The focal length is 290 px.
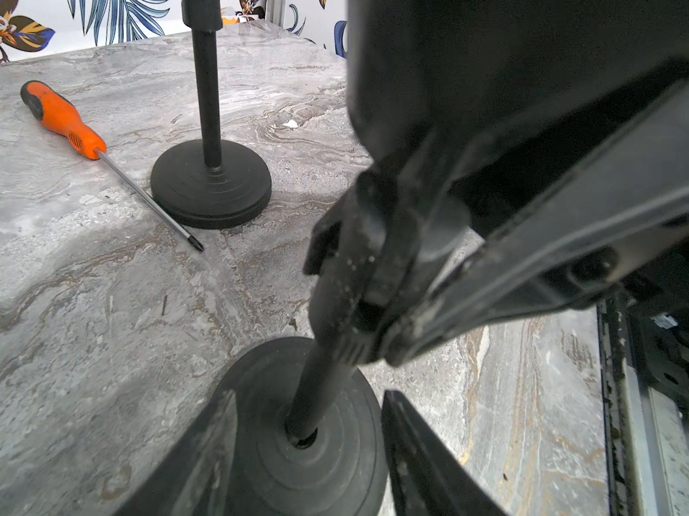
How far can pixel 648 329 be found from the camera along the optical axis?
31.0cm

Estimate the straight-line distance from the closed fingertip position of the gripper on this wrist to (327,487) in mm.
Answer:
88

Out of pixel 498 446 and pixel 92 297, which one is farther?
pixel 498 446

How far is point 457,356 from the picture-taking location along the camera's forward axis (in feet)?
0.80

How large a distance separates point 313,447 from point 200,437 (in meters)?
0.11

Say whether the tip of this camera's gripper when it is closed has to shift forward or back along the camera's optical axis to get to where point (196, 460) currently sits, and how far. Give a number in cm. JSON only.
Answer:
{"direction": "back", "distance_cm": 3.3}

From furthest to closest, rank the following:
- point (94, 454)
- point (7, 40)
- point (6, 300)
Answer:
point (7, 40) > point (6, 300) > point (94, 454)

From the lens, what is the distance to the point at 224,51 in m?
0.46

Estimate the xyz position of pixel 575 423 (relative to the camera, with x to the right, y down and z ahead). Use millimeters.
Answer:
(168, 113, 241)

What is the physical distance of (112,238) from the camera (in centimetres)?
21.0

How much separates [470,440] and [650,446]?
0.15m

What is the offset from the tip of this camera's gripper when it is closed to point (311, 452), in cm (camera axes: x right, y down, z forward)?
(-0.7, 5.2, 6.2)

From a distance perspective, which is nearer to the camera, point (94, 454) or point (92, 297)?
point (94, 454)

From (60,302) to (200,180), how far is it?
5.23 inches

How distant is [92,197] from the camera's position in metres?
0.23

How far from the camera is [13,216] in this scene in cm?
19.5

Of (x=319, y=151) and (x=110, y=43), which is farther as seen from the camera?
(x=110, y=43)

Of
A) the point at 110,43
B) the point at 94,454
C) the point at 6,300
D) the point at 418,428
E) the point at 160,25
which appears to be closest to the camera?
the point at 418,428

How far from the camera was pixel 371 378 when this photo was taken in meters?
0.21

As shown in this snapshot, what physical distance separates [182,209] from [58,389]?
0.454 ft

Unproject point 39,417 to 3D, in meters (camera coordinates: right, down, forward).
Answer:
(-0.165, 0.081, 0.141)

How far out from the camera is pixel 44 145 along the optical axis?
241 millimetres

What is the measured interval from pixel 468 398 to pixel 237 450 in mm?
163

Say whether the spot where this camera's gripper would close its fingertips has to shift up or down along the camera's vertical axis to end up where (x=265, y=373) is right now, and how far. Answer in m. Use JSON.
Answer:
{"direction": "down", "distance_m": 0.019}

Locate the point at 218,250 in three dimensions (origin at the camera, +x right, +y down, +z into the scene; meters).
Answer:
(-0.107, -0.006, 0.234)

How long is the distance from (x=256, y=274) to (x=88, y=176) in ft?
0.60

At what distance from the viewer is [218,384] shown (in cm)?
16.7
